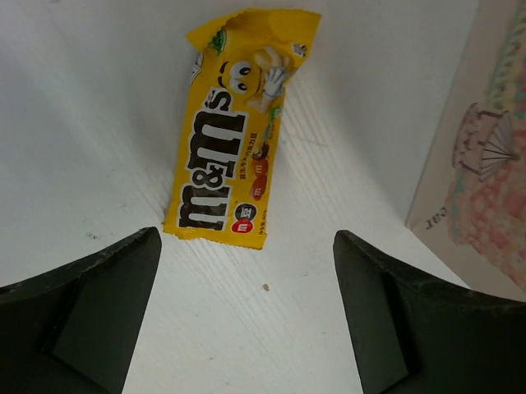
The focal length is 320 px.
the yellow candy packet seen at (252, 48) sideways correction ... right 3 mm
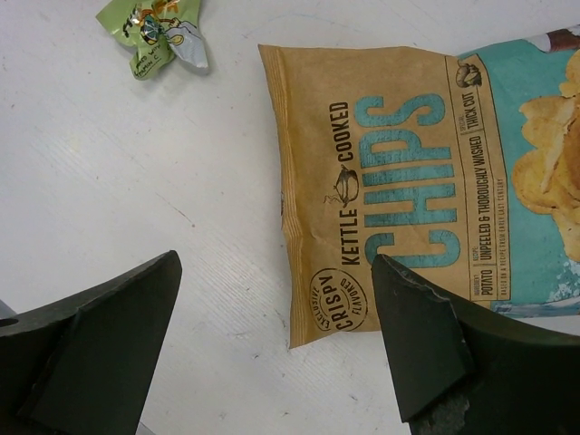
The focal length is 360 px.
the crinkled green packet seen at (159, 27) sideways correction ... left 89 mm
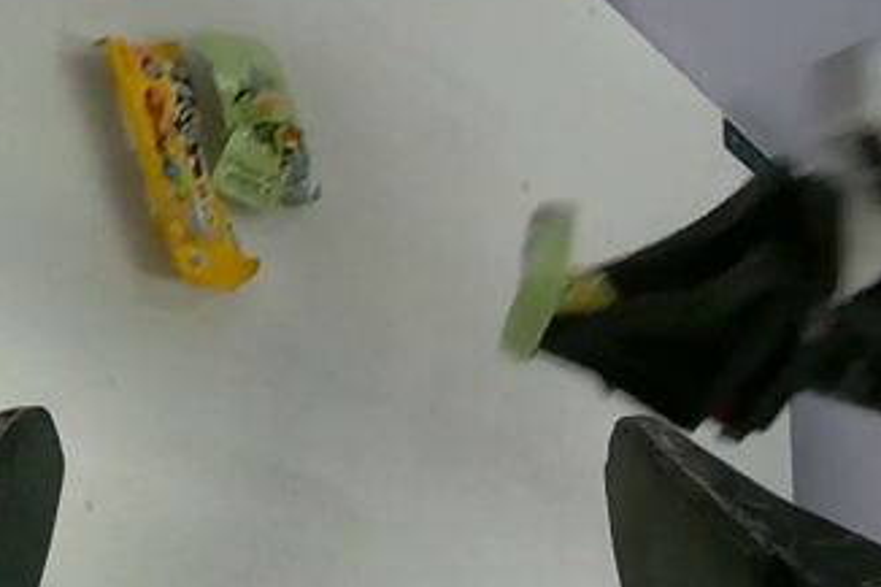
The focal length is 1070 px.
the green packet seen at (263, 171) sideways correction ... left 48 mm
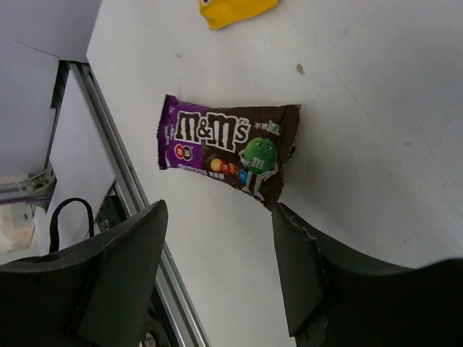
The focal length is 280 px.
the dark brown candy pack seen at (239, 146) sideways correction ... right 11 mm
